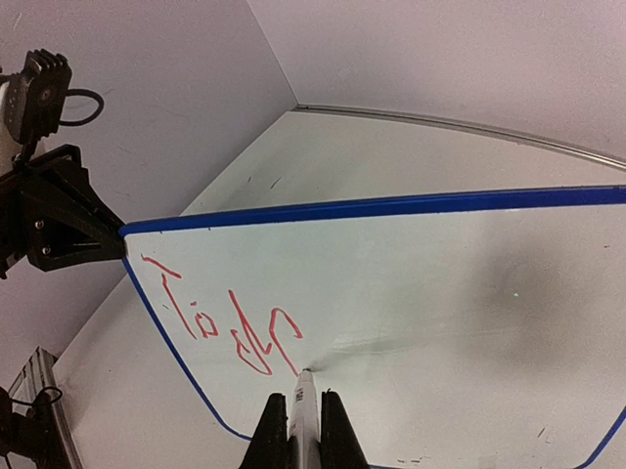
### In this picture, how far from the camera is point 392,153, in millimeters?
467 millimeters

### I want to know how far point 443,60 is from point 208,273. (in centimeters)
45.0 centimeters

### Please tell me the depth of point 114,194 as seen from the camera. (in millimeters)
514 millimeters

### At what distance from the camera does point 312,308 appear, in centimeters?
15.2 centimeters

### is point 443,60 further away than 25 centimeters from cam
yep

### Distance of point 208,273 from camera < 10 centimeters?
nope

